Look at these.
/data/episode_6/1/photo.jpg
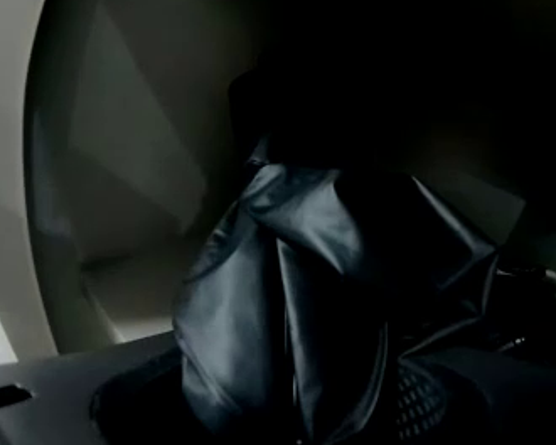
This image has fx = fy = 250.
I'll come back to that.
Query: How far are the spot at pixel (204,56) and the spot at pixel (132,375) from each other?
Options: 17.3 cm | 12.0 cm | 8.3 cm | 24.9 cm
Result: 17.3 cm
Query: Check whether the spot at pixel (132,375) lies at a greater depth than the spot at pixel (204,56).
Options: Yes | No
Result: No
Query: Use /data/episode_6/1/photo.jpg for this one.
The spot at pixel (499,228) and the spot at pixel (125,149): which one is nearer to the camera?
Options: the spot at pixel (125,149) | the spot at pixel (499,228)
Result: the spot at pixel (125,149)
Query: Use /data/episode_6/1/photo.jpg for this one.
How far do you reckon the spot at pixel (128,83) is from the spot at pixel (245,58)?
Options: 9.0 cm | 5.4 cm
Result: 9.0 cm
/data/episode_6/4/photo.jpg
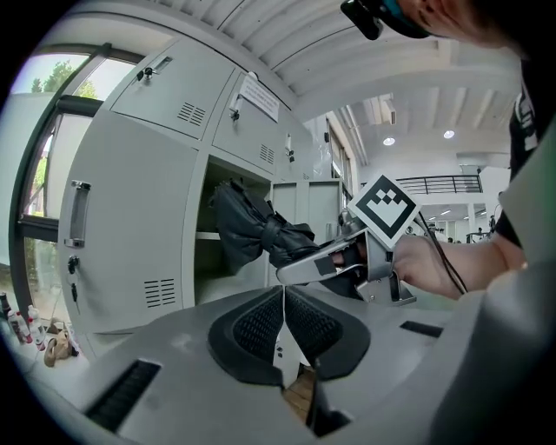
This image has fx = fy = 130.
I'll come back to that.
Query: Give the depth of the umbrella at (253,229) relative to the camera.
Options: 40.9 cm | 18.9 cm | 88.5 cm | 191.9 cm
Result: 18.9 cm
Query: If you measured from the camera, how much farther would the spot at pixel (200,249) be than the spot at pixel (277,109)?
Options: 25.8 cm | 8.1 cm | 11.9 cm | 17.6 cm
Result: 11.9 cm
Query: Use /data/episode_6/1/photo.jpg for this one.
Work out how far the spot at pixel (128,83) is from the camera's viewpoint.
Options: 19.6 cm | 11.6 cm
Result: 11.6 cm
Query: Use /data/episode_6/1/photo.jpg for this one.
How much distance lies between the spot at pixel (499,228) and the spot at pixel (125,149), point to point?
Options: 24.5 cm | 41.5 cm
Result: 41.5 cm
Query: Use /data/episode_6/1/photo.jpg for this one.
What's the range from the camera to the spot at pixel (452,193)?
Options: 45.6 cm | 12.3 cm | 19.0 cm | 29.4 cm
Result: 29.4 cm
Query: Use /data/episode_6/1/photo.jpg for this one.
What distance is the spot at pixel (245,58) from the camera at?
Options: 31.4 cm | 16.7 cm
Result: 16.7 cm
